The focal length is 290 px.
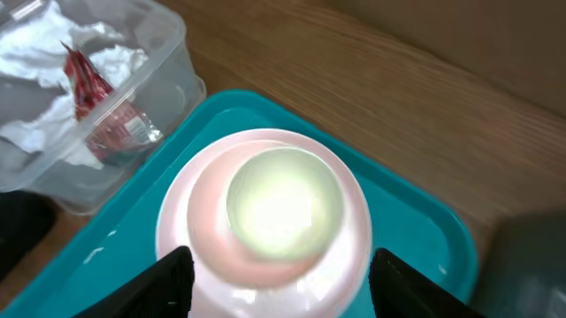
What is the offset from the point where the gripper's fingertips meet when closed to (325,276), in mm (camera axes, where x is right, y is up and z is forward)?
(36, -58, 131)

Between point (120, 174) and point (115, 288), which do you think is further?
point (120, 174)

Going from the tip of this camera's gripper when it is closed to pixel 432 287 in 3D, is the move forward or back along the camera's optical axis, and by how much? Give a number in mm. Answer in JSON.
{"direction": "back", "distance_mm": 28}

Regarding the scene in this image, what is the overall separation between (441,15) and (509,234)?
22.7 cm

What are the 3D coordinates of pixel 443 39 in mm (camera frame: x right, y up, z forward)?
(184, 134, 321)

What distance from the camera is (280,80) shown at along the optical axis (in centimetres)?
34.0

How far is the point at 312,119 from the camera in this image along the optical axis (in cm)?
31.7

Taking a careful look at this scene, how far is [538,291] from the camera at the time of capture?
17.6cm

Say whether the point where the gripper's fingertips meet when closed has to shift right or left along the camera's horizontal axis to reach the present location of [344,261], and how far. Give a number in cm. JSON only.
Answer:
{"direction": "right", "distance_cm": 5.2}

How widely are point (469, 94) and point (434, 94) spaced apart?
39 millimetres

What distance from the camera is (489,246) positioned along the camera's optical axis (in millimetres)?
248

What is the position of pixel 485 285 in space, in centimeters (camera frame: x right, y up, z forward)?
(16.0, -10.0, 22.2)

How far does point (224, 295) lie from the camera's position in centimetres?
23.4

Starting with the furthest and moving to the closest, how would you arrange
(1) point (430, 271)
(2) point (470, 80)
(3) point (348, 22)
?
1. (3) point (348, 22)
2. (2) point (470, 80)
3. (1) point (430, 271)

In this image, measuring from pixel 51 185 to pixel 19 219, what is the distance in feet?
0.27

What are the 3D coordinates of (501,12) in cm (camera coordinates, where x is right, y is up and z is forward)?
(20.7, 13.6, 26.6)

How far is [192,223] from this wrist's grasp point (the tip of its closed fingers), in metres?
0.18

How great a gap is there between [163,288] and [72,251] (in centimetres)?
24.9

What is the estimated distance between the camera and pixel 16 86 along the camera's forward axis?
0.32 m

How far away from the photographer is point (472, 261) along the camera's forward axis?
0.24 metres

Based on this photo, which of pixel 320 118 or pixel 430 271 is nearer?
pixel 430 271

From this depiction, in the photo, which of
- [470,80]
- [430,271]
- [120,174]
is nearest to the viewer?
[430,271]

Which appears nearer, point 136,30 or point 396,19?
point 136,30

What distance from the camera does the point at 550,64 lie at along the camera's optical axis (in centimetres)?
27.2

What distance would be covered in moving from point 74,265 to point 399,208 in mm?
306

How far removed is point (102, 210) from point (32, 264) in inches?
3.19

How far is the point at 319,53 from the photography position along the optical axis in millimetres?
354
